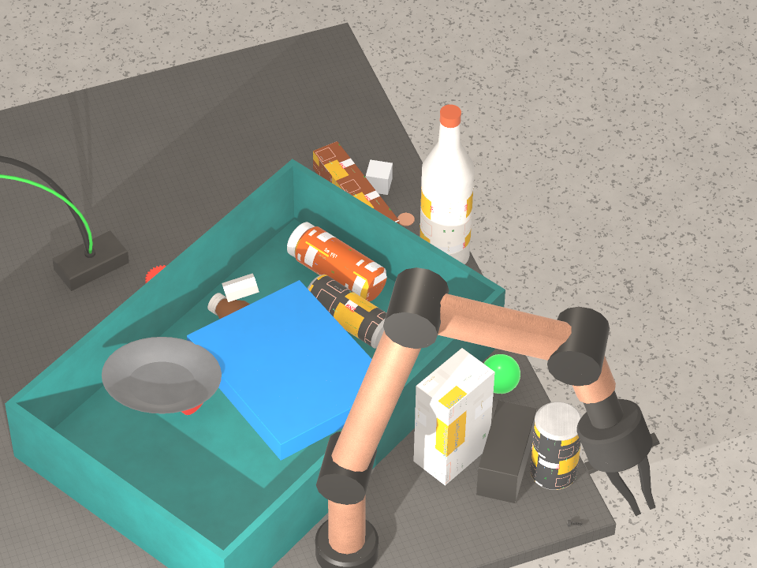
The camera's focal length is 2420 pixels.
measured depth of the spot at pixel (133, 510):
3.22 m
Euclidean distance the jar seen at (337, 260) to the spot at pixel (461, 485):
0.41 m
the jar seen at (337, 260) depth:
3.55 m
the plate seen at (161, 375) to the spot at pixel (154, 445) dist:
0.10 m
